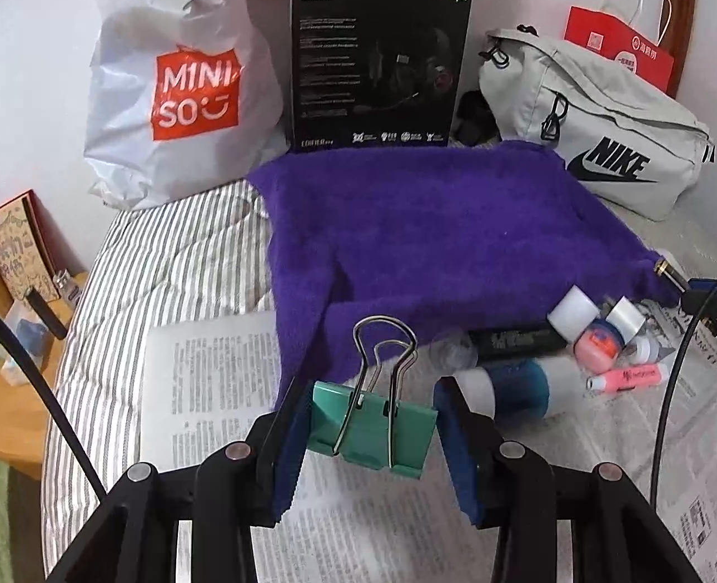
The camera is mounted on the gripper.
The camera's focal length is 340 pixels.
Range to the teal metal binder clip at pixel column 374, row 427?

4.1 inches.

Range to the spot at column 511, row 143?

14.8 inches.

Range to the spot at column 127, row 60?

8.3 inches.

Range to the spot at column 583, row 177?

14.3 inches.

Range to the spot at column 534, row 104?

13.2 inches.

